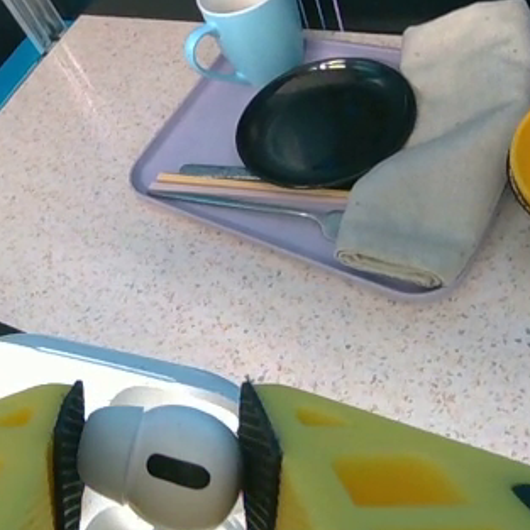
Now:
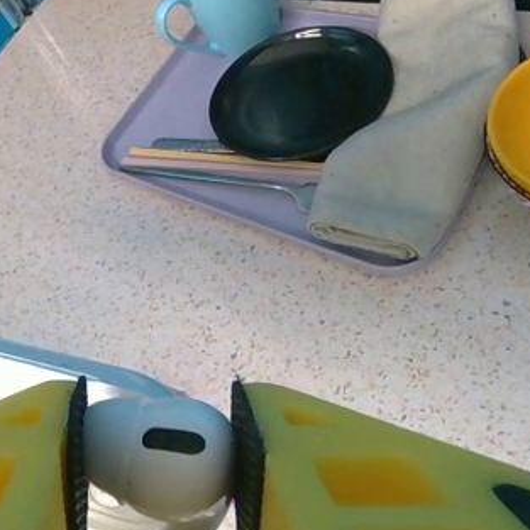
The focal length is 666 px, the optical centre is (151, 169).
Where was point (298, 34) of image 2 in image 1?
[323, 65]
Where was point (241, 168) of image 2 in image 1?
[267, 195]
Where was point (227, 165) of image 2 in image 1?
[254, 191]
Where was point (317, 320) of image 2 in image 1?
[343, 345]
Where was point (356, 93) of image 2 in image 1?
[380, 124]
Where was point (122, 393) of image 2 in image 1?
moved
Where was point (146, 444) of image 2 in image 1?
moved
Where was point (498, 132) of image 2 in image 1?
[520, 165]
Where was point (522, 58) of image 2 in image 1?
out of view
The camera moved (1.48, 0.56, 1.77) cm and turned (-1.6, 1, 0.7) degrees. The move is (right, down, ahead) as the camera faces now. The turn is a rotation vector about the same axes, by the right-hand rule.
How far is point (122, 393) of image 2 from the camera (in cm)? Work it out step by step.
Same point in image 1: it moved, so can't triangulate
Depth by eye ~ 9.5 cm
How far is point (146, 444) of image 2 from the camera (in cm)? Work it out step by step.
Same point in image 1: it moved, so can't triangulate
Depth by eye ~ 8.3 cm
